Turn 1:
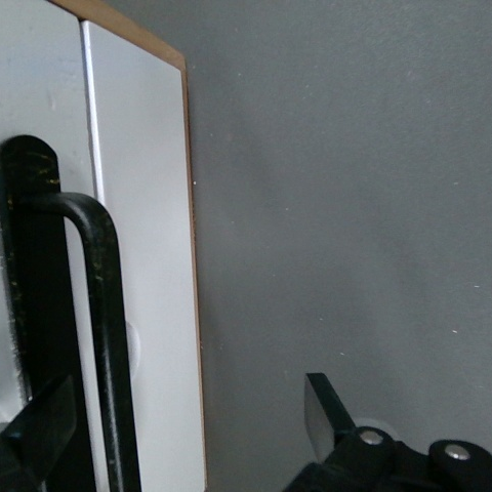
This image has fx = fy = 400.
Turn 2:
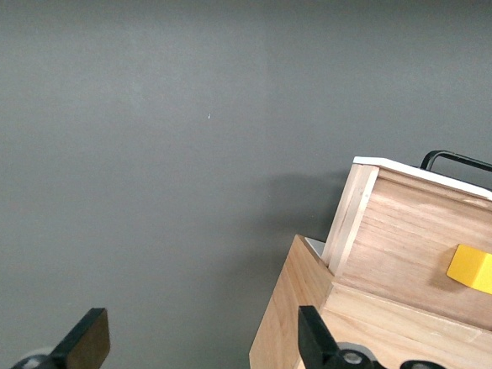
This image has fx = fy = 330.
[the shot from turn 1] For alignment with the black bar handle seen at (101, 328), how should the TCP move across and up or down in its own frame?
Left: 0.030 meters; up: 0.037 meters.
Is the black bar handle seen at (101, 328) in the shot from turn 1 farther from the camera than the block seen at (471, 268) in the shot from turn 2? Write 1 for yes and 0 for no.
0
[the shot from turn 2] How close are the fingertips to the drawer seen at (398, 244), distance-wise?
0.385 meters.
